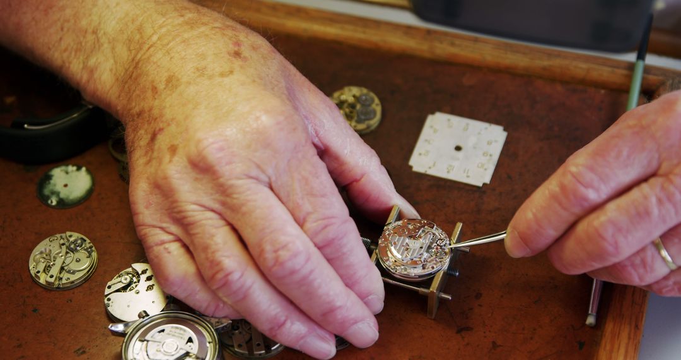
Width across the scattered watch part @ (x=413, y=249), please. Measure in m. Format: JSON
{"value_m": 0.026}
